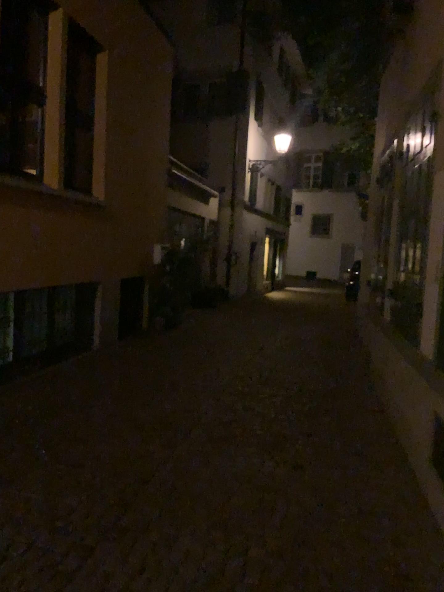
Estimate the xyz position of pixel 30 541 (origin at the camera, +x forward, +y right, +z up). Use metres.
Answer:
(2.61, -1.00, -1.32)

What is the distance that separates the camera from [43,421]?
4.14 metres

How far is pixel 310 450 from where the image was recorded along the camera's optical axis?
396cm

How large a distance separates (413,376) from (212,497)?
72.9 inches

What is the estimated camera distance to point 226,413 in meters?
4.77

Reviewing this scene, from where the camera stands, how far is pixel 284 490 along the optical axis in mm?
3297

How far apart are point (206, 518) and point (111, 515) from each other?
558 mm

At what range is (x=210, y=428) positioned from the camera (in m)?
4.38

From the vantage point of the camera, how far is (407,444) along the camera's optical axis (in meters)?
3.69

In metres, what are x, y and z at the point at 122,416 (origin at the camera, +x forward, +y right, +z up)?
(4.47, -0.89, -1.14)

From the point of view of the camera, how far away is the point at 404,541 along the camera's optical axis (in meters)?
2.74

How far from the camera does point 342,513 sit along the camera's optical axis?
3016 mm

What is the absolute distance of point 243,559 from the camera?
2.57m

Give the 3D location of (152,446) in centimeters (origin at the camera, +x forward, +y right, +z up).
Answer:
(390, -54, -123)
